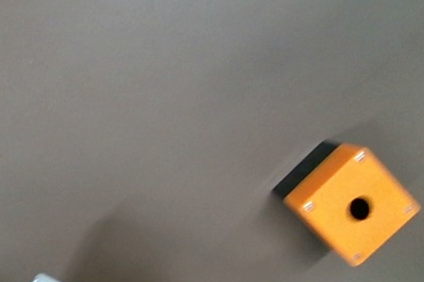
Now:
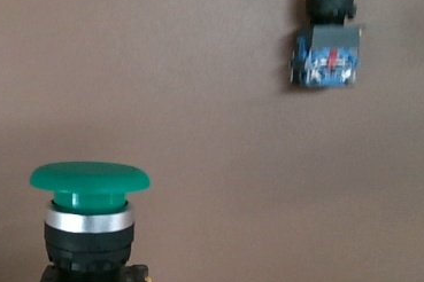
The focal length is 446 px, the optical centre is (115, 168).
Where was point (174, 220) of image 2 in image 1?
[133, 59]
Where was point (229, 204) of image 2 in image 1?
[169, 26]
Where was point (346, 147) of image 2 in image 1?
out of view
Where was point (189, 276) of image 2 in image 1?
[166, 100]
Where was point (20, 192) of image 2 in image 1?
[5, 89]
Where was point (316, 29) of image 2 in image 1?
out of view
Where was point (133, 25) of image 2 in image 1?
out of view
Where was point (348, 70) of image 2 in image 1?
out of view
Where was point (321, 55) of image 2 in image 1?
out of view
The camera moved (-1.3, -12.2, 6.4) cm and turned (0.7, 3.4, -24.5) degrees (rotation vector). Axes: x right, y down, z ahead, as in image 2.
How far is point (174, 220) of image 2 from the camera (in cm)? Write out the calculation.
Match in image 1: (133, 59)
Lens distortion: small
With the camera's turn undone = (133, 59) rotated by (-0.7, -3.4, 24.5) degrees = (149, 77)
Disparity in y = 77 - 220 = -143 px
Pixels from centre = 77 - 168 = -91 px
Depth = (focal length * move down - pixels from centre * move ahead) / disparity = (446 * (-12.2) - (-91) * 6.4) / (-143) = (-5441.2 - (-582.4)) / (-143) = -4858.8 / (-143) = 34.0 cm
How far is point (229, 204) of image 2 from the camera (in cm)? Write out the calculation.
Match in image 1: (169, 26)
Lens distortion: small
With the camera's turn undone = (169, 26) rotated by (-0.7, -3.4, 24.5) degrees = (195, 62)
Disparity in y = 62 - 204 = -142 px
Pixels from centre = 62 - 168 = -106 px
Depth = (focal length * move down - pixels from centre * move ahead) / disparity = (446 * (-12.2) - (-106) * 6.4) / (-142) = (-5441.2 - (-678.4)) / (-142) = -4762.8 / (-142) = 33.5 cm
